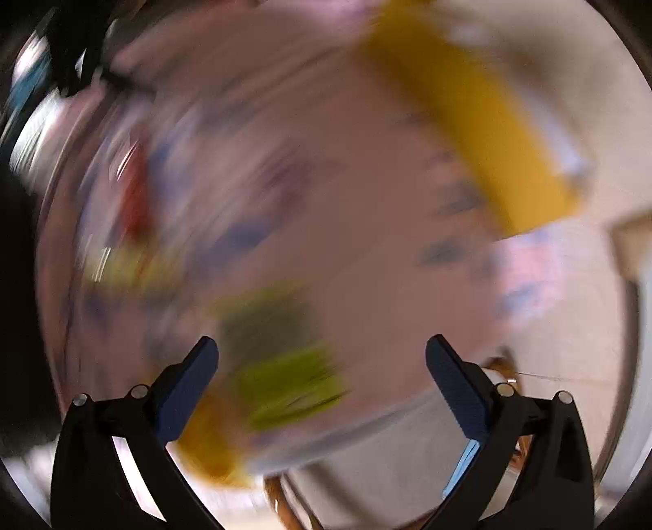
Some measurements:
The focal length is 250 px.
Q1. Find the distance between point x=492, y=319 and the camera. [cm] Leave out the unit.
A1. 22.6

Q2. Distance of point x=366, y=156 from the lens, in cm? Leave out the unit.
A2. 22.8

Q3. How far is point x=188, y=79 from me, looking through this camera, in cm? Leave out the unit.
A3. 20.8

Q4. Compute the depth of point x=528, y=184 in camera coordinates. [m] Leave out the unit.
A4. 0.176

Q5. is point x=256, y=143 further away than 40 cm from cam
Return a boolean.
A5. False

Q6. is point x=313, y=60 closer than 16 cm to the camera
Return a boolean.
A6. False

